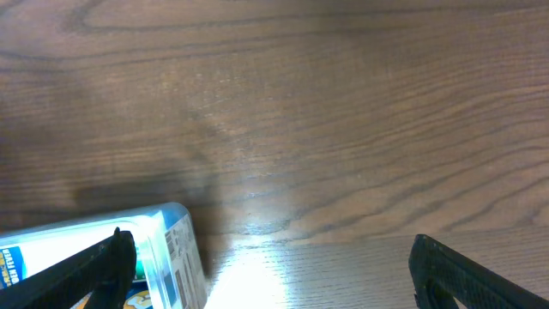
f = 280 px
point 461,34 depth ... 24.2 centimeters
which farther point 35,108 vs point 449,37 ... point 35,108
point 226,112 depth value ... 26.5 centimeters
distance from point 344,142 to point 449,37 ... 12.9 centimeters
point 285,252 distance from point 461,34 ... 25.3 centimeters
